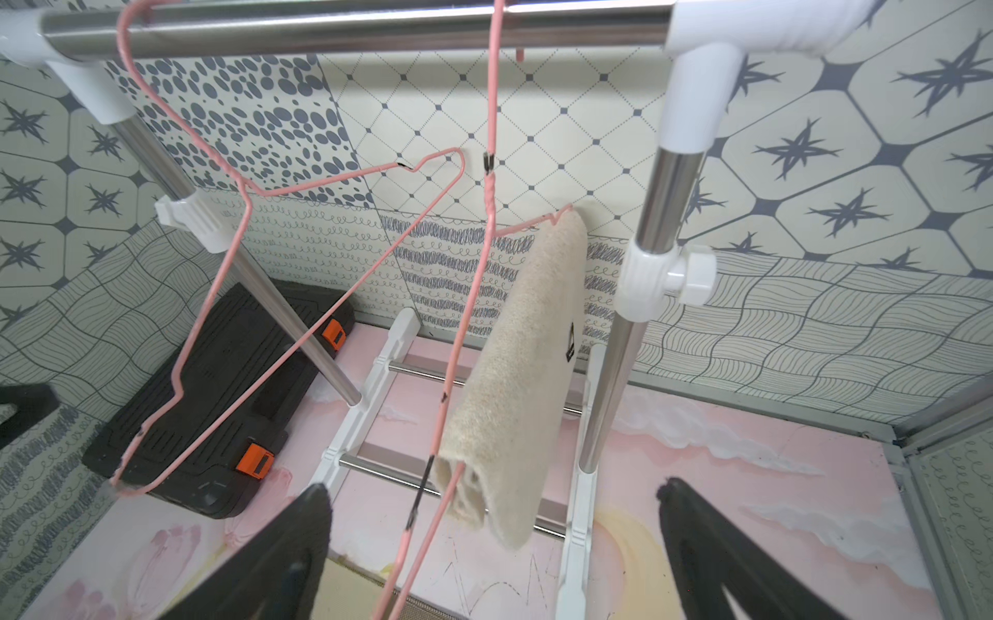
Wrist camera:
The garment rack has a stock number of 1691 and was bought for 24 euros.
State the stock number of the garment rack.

1691

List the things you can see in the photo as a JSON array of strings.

["metal and white plastic garment rack", "pink hangers", "cream cloth", "black case with orange latches", "patterned wall panels", "pink patterned floor", "dark gripper fingers"]

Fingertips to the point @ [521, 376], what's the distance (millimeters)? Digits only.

178

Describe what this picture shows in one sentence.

A metal and white plastic garment rack holds pink hangers, one with a cream cloth draped over it, in front of patterned walls with a black case with orange latches on the floor.

